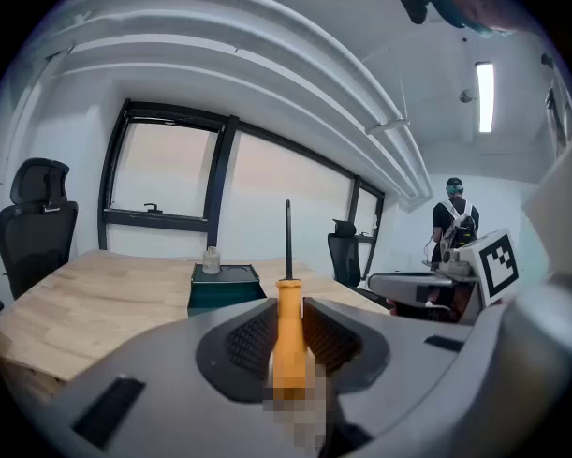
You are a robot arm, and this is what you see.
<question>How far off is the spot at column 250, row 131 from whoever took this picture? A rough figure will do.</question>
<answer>About 103 cm.</answer>
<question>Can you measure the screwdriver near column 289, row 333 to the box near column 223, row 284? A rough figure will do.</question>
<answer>About 41 cm.</answer>
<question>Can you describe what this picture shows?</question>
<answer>A gripper holds a tool upright in a bright office-like room, with a wooden table, black chairs, windows and a person standing in the background.</answer>
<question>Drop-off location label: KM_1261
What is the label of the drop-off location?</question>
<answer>The drop-off location label is KM_1261.</answer>
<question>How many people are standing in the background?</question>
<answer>One person</answer>
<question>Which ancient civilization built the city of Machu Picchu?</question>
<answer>Machu Picchu was built by the Inca civilization.</answer>
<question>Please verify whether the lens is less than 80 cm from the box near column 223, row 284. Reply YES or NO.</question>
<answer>YES.</answer>
